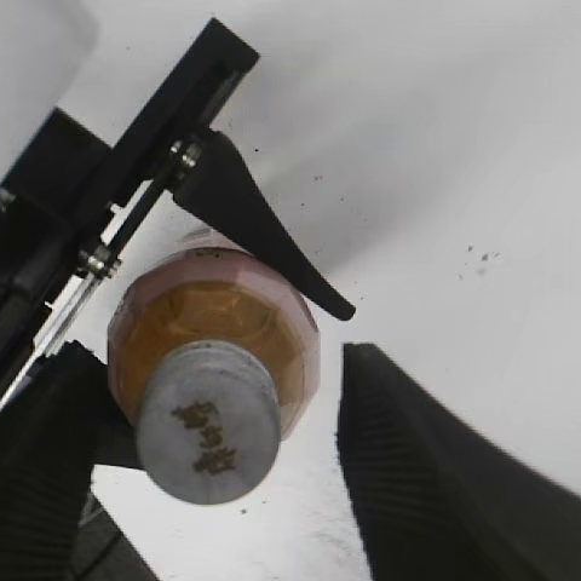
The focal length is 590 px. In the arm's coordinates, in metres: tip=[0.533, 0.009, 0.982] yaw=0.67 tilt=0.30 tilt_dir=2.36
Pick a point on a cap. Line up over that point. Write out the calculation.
Cap: at (207, 423)
Spot straight below the gripper: (220, 392)
Gap right in the picture ≈ -0.002 m
Gap up in the picture ≈ -0.004 m
Picture right, in the arm's axes = (cos(yaw), sin(yaw)) = (cos(0.67), sin(0.67)) = (0.784, 0.621)
Picture up, in the arm's axes = (-sin(yaw), cos(yaw)) = (-0.621, 0.784)
Move = gap right × picture right + gap up × picture up = -0.002 × (0.784, 0.621) + (-0.004) × (-0.621, 0.784) = (0.001, -0.004) m
Goal = tip + move = (0.533, 0.009) + (0.001, -0.004) = (0.534, 0.005) m
Distance to move = √(0.001² + (-0.004)²) = 0.004 m
Lined up to begin with (within 0.02 m)? 0.004 < 0.02, so yes
